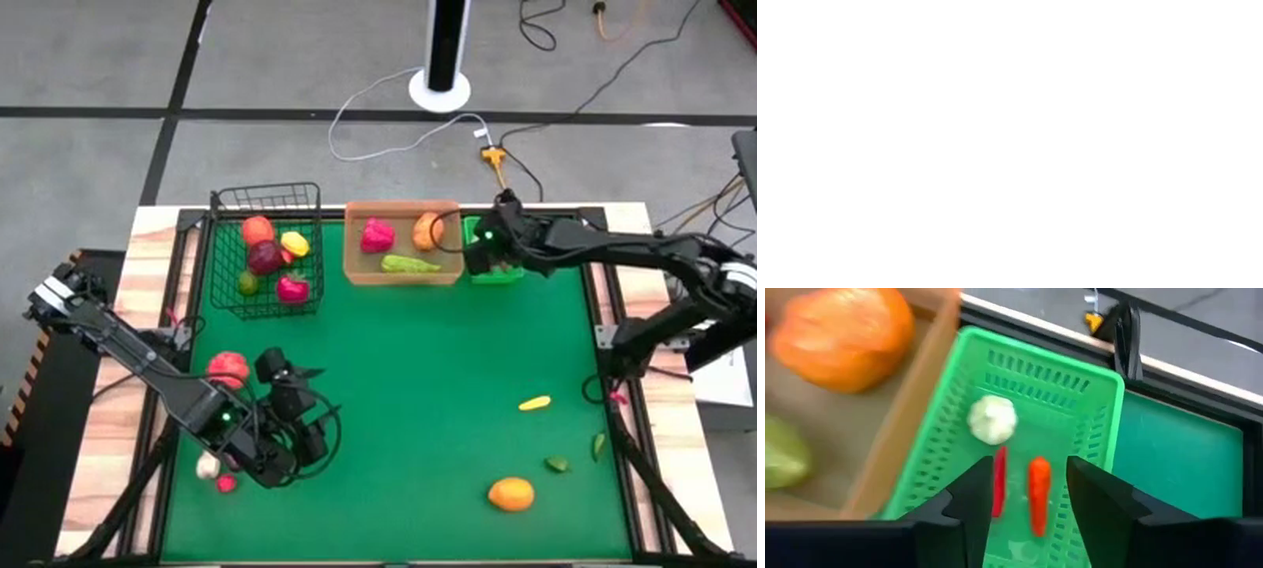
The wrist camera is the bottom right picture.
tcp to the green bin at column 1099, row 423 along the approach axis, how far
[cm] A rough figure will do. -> 7
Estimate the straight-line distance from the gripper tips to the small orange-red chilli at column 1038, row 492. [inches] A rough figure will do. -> 3
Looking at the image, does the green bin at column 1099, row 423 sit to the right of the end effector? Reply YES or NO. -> YES
